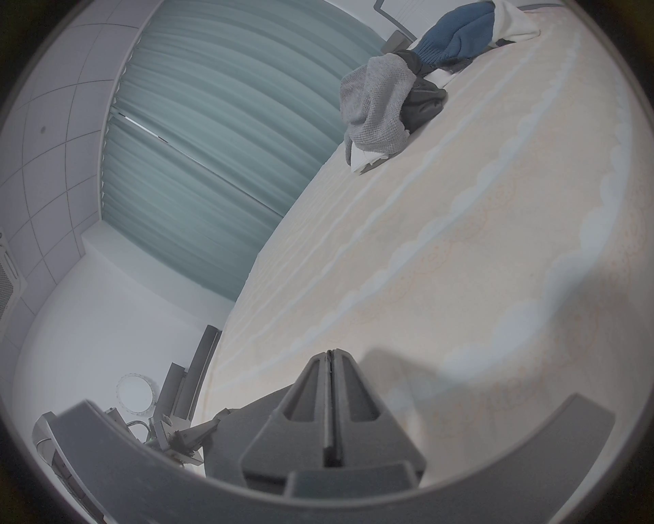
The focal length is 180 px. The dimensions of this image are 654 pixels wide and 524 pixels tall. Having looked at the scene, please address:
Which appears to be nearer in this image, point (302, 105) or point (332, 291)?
point (332, 291)

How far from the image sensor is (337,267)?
19.0 centimetres

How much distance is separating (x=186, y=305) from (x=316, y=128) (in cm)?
246.5

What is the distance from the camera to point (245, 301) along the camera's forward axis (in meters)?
0.661

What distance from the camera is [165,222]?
5.108 ft

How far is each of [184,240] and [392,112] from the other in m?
2.338

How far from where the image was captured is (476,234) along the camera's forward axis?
7.9cm

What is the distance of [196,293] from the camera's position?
6.803 feet

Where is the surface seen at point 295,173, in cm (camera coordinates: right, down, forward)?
(-26.2, -73.5, 135.5)

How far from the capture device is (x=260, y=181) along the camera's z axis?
138.5cm

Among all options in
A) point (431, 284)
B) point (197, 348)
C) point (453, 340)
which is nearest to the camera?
point (453, 340)

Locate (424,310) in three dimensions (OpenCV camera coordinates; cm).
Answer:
(5.3, 2.6, 8.7)

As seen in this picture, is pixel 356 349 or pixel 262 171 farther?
pixel 262 171

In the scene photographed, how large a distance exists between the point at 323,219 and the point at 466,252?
27.8 centimetres

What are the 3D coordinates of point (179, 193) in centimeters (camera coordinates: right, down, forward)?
(-147.4, -69.4, 137.7)

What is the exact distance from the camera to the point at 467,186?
3.77 inches

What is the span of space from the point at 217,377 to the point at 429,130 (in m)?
0.770

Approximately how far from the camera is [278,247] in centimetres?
63.8

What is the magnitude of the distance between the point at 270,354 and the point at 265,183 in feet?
4.928

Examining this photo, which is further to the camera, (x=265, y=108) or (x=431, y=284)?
(x=265, y=108)

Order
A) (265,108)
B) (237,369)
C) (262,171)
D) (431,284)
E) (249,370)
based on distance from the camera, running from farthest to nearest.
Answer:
(262,171), (265,108), (237,369), (249,370), (431,284)

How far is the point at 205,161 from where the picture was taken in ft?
4.044

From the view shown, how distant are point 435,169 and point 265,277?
20.07 inches
